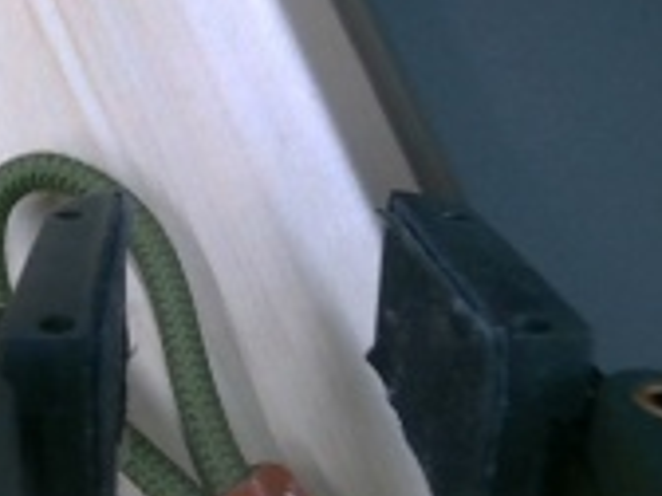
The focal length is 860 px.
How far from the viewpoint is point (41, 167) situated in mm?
145

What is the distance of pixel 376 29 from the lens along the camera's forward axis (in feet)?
0.494

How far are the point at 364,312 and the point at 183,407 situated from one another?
0.112 ft

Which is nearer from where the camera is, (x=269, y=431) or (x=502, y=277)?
(x=502, y=277)

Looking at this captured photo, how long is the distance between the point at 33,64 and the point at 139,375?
6.1 cm

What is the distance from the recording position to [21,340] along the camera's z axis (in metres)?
0.070

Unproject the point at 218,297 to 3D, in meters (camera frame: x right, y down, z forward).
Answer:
(-0.020, 0.009, 0.148)

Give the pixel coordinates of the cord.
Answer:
(187, 344)

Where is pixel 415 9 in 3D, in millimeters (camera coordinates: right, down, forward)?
(14, -42, 154)

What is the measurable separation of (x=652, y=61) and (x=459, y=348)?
0.092 meters

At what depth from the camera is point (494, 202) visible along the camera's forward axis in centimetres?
14.9

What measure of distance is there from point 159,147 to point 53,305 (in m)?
0.080

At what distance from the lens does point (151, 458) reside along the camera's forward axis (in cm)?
14.0

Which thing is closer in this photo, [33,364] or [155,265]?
[33,364]

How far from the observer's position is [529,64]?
0.500ft

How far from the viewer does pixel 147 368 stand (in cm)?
14.6

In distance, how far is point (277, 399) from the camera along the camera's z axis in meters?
0.146
